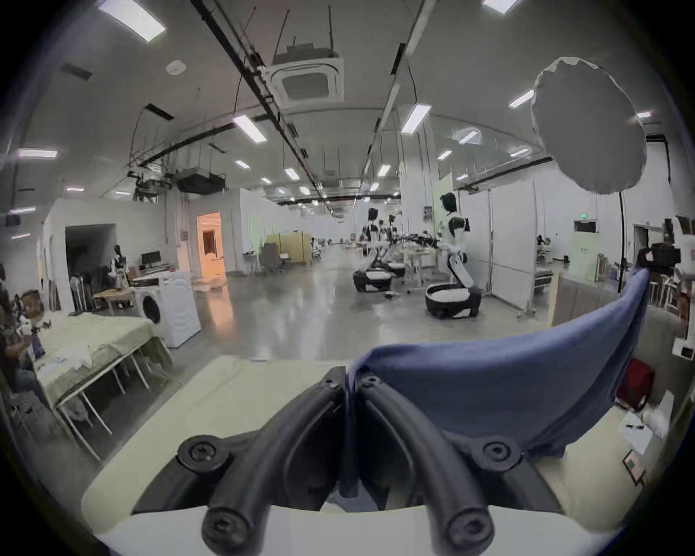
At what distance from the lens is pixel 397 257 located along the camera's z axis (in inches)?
196.31

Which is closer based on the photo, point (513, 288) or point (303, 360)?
point (303, 360)

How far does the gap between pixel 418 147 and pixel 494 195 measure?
3.57 meters

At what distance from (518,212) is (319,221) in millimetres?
6636

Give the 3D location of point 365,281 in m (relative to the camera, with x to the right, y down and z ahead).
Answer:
(0.319, 0.053, 3.663)

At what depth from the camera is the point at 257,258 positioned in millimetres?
6562

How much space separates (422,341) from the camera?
6.297 feet

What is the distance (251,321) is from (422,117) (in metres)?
4.70

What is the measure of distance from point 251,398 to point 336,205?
7618 mm

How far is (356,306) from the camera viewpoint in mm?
3152

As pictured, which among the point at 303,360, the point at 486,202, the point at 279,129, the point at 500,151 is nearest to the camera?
the point at 303,360

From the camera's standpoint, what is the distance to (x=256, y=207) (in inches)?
267.81

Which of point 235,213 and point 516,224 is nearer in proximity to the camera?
point 516,224

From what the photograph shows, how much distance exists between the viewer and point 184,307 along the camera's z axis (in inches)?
76.27

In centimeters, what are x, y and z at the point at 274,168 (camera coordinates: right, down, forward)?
(-282.1, -428.3, 690.5)

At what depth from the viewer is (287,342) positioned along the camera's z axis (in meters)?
2.10

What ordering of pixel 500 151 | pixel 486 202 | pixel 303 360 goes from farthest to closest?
pixel 500 151 → pixel 486 202 → pixel 303 360

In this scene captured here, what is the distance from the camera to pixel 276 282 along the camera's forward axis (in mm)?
5217

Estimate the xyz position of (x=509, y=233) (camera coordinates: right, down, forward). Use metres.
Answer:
(2.317, -0.654, 2.315)

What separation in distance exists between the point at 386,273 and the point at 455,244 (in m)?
1.71

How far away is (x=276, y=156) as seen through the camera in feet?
22.18

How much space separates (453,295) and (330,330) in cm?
153.0

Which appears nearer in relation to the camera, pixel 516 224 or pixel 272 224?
pixel 516 224
